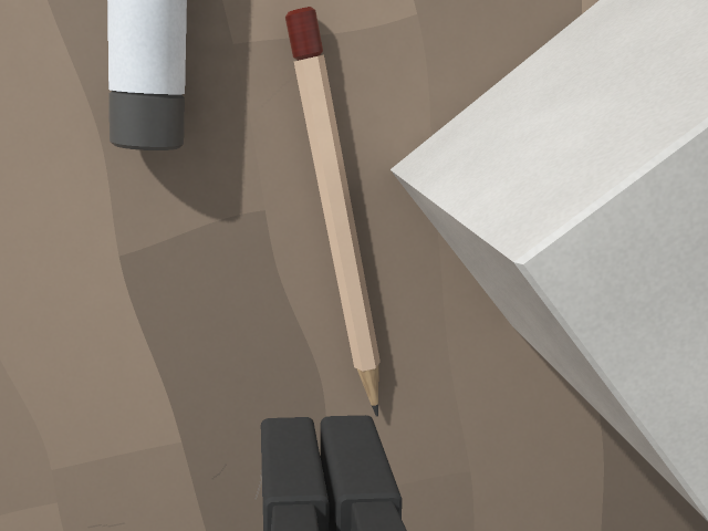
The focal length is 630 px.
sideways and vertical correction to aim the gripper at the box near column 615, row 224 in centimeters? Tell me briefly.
Translate 4.1 cm to the right and 4.2 cm up.
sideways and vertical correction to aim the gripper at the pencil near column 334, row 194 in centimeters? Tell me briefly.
Translate 1.1 cm to the right and 3.3 cm up.
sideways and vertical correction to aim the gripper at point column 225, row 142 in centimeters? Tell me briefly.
Translate 1.8 cm to the left and 4.6 cm up.
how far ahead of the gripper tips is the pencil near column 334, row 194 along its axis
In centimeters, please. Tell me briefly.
It's 7.1 cm.
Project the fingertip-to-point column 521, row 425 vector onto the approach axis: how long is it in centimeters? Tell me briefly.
Close to 8.0 cm.
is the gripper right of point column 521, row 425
no
